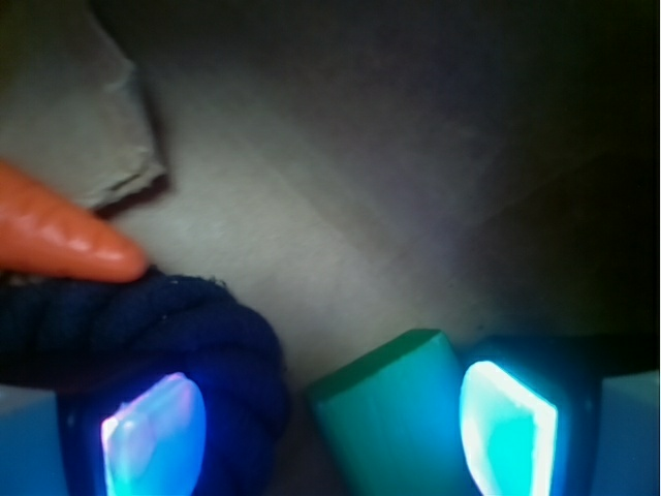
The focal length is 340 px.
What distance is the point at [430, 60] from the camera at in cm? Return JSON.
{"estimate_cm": 7.3}
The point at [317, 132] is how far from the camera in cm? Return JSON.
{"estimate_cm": 7.3}
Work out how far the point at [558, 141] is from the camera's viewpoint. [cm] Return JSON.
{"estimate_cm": 7.3}
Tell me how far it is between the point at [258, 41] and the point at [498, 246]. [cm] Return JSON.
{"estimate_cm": 7.0}
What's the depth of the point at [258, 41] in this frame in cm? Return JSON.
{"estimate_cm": 7.4}
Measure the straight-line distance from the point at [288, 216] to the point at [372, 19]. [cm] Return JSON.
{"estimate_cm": 4.9}
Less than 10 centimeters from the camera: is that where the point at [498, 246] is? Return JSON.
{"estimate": true}
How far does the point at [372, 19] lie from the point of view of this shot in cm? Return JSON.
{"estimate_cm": 7.4}
